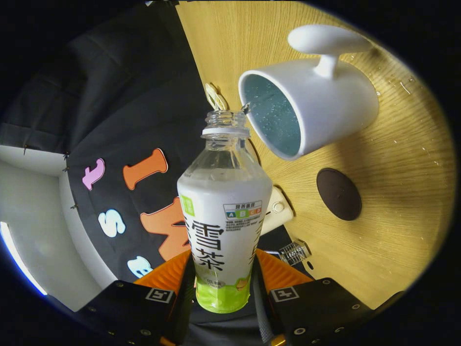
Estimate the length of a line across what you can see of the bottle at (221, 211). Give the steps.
True size ~ 5.0 cm
Edge pixels: (180, 202), (263, 220)
Size in pixels = sqrt((263 - 180)**2 + (220 - 202)**2) = 85 px
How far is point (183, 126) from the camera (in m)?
0.832
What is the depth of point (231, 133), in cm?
8.6
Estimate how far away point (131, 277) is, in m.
0.823
